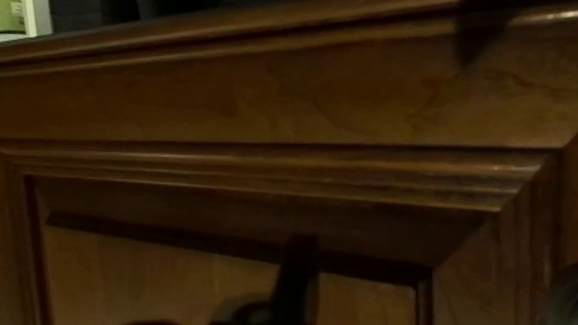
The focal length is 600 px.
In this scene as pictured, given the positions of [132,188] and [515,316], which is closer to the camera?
[515,316]

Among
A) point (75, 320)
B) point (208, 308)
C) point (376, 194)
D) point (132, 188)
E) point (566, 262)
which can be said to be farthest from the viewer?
point (75, 320)

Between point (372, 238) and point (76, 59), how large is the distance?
182 mm

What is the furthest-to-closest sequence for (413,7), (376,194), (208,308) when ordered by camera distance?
1. (208,308)
2. (376,194)
3. (413,7)

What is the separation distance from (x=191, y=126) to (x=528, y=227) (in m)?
0.150

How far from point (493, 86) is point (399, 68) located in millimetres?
33

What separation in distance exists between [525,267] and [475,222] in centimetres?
2.1

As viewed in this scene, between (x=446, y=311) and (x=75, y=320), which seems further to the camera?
(x=75, y=320)

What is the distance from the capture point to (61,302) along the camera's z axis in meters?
0.376

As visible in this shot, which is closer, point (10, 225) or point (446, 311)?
point (446, 311)

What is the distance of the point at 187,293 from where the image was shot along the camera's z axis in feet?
0.949

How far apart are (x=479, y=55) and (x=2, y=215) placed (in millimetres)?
331

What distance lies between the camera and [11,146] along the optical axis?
1.236 ft

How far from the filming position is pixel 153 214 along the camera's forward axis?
304mm

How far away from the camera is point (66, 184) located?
0.351 meters

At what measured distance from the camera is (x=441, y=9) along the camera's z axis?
0.182m

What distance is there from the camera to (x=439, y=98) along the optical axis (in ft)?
0.613

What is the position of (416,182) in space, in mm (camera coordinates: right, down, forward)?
(43, 7, 198)

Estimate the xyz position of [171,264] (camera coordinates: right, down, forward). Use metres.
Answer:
(-0.055, 0.049, 0.294)

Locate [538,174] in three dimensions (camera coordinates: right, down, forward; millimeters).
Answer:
(73, 3, 170)

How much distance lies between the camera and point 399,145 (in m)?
0.200

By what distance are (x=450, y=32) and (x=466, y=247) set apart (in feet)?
0.225

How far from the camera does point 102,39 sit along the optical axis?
11.65 inches
